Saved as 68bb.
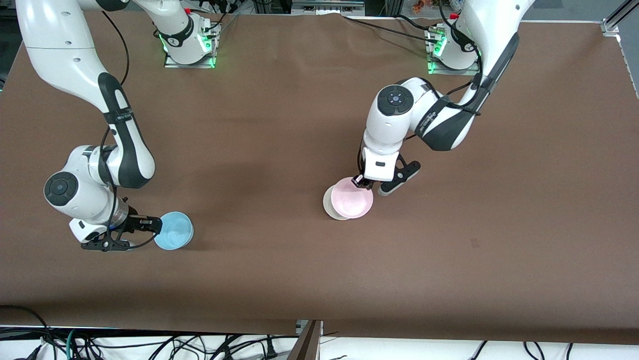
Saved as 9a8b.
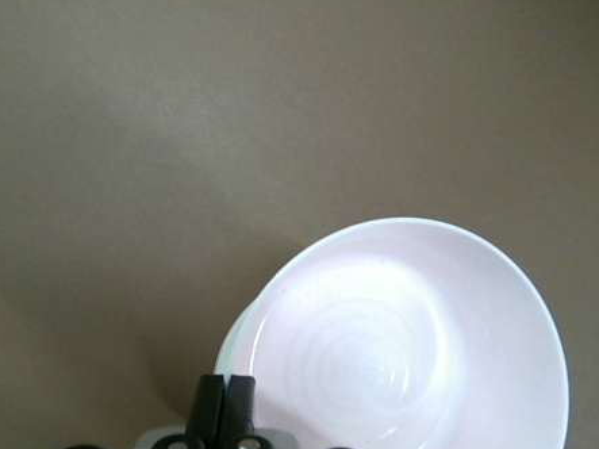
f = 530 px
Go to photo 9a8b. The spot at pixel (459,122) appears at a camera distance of 0.329 m.
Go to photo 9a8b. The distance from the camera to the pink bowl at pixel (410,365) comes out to 0.206 m.
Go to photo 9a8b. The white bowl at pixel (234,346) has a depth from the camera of 0.182 m.
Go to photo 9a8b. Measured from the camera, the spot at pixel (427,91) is 0.325 m away.
